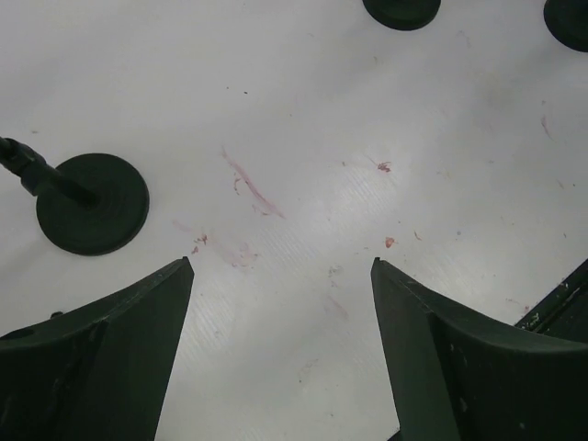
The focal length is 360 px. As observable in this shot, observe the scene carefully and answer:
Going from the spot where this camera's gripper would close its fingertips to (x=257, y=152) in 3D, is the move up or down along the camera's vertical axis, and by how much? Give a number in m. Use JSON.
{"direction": "up", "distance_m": 0.105}

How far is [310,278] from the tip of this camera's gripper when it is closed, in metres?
0.255

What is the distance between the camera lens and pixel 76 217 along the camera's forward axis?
0.379 meters

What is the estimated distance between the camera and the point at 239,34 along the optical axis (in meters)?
0.469

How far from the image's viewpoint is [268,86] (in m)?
0.453

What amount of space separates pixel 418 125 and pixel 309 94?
0.474ft

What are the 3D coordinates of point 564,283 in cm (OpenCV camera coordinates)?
(31.8, 6.9, 42.2)

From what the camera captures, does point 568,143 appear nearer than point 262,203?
No

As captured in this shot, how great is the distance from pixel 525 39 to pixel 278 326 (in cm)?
51.6

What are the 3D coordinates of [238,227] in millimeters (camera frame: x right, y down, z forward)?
(-65, 3, 407)

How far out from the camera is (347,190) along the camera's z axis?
1.402 feet

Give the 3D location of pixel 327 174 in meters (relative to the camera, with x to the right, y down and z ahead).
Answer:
(0.037, -0.061, 0.431)

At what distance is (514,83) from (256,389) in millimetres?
507

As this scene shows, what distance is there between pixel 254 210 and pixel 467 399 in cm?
35.7

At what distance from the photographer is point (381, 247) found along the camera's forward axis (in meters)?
0.414

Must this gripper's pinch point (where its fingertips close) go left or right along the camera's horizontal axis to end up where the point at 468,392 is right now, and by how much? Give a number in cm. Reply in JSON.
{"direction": "right", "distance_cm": 3.9}

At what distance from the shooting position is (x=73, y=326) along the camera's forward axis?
8.1 centimetres

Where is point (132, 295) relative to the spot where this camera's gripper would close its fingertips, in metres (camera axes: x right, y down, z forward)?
(-0.041, 0.002, -0.046)

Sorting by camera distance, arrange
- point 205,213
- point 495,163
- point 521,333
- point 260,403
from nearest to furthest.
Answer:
point 521,333 < point 260,403 < point 205,213 < point 495,163

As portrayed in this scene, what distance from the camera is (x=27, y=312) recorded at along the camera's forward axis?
1.211ft

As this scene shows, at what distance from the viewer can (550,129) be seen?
18.48 inches

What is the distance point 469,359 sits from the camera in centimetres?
6.8

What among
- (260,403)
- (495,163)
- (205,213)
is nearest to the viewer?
(260,403)

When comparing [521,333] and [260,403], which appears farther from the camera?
[260,403]

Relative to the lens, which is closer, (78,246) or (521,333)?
(521,333)

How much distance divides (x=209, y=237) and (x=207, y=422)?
7.45 inches

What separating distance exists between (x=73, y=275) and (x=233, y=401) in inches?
8.51
